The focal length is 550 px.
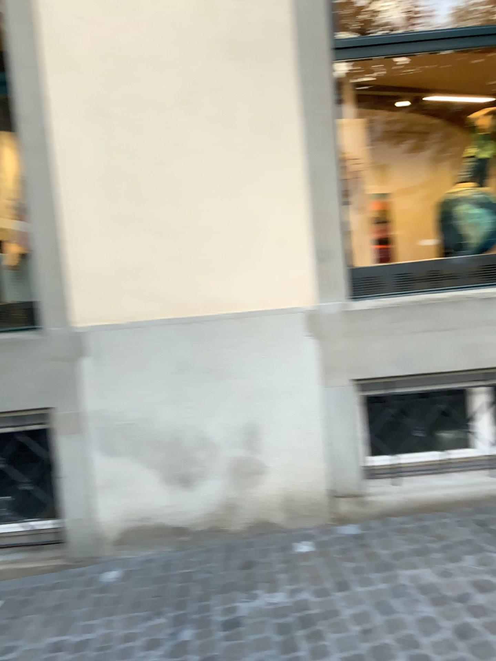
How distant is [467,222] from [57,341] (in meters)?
2.45

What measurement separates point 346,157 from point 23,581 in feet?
9.16

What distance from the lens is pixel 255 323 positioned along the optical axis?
2.89 meters

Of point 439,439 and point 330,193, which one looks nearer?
point 330,193

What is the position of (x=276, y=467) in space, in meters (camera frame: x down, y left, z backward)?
(0.77, -0.16, -2.94)

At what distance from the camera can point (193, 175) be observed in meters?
2.85

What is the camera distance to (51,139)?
289cm

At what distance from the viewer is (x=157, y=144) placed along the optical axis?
2.85m

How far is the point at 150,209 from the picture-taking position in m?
2.88

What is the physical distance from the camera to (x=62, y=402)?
2973 millimetres

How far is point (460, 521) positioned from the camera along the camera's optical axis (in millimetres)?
2785

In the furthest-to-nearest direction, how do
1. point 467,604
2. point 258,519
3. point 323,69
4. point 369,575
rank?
point 258,519 → point 323,69 → point 369,575 → point 467,604

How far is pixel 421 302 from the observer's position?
285 cm

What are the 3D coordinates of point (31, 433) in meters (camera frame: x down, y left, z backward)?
(0.65, 1.26, -3.22)

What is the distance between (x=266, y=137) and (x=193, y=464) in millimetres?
1762

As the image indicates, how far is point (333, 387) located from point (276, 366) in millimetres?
316

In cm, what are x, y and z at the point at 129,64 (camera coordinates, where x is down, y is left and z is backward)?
(-133, 60, -282)

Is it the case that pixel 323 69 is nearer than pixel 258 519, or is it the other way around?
pixel 323 69

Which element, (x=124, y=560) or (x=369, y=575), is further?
(x=124, y=560)

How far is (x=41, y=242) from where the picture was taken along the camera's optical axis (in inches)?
128

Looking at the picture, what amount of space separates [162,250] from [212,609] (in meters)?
1.72

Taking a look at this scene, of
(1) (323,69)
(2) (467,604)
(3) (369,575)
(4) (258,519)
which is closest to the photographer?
(2) (467,604)

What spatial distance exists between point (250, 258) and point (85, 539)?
1.80 m
